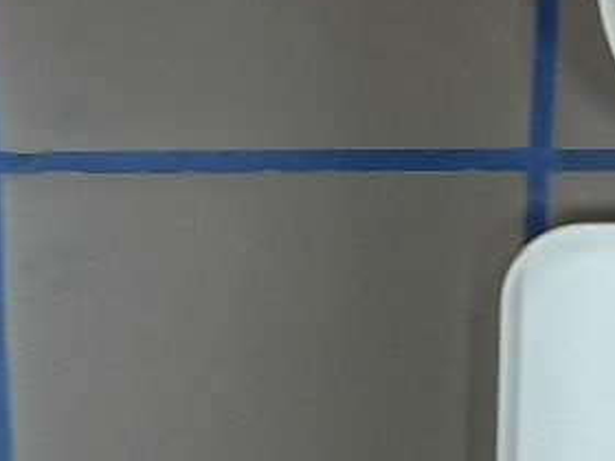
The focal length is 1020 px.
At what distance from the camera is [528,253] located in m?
0.452

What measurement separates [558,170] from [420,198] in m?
0.061

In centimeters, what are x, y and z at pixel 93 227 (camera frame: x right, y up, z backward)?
(-9.4, 0.1, -44.8)

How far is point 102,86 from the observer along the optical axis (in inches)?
16.98

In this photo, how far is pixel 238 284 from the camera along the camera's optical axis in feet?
1.501

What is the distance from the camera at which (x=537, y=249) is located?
1.484ft

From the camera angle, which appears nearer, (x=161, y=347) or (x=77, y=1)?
(x=77, y=1)

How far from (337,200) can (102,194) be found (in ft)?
0.338

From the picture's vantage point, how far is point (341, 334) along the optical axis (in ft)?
1.527

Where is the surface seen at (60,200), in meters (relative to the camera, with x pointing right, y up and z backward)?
(-0.108, 0.013, -0.445)

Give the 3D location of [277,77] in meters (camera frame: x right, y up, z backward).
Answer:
(-0.013, 0.065, -0.433)

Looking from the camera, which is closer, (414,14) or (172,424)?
(414,14)

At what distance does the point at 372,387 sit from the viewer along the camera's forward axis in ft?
1.550

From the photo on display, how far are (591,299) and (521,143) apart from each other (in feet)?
0.254

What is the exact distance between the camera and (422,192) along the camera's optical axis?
44.8 centimetres

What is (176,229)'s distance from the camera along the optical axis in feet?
1.475

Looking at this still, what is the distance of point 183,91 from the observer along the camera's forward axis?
43.3 centimetres

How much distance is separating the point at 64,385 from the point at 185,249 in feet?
0.280

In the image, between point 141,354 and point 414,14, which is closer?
point 414,14

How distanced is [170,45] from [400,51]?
9.8 cm

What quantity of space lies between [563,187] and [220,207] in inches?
5.89
